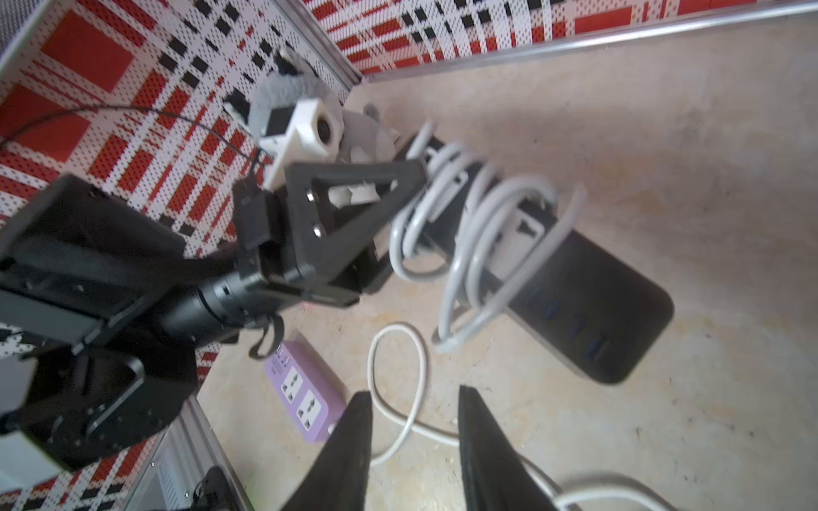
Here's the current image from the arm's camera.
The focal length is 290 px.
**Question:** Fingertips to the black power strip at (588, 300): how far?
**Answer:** ~92 mm

